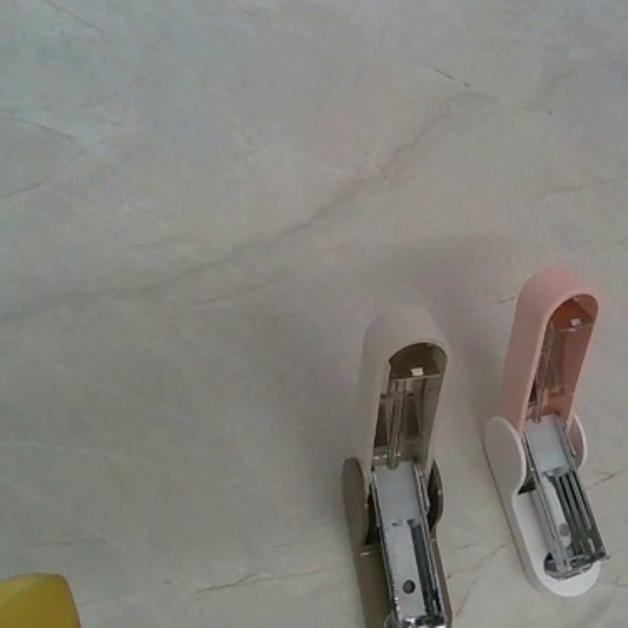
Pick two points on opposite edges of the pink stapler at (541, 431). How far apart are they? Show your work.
Real size ≈ 3.4 cm
Edge pixels: (484, 433), (581, 430)
Apparent size = √((581 - 484)² + (433 - 430)²) = 97 px
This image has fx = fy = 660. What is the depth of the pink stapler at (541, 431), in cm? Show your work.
Distance from the camera = focal length × real size / apparent size = 660 × 3.4 / 97 = 23.1 cm
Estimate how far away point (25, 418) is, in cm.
20.8
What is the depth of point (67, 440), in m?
0.21
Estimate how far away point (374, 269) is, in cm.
25.8
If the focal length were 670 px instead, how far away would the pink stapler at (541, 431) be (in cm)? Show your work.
Distance from the camera = focal length × real size / apparent size = 670 × 3.4 / 97 = 23.5 cm
